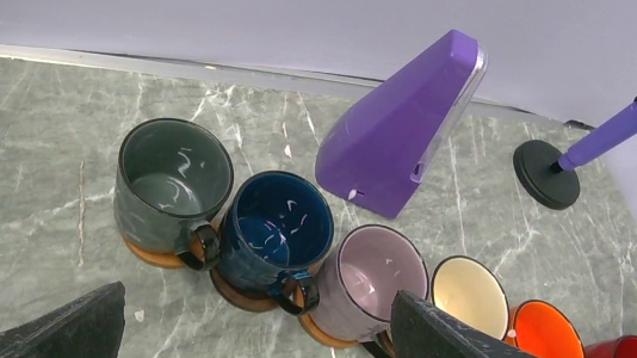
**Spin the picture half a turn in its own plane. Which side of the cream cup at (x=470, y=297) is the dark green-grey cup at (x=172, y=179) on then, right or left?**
right

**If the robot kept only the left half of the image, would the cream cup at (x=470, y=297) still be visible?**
no

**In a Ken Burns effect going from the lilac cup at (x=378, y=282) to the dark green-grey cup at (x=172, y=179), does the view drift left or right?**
left

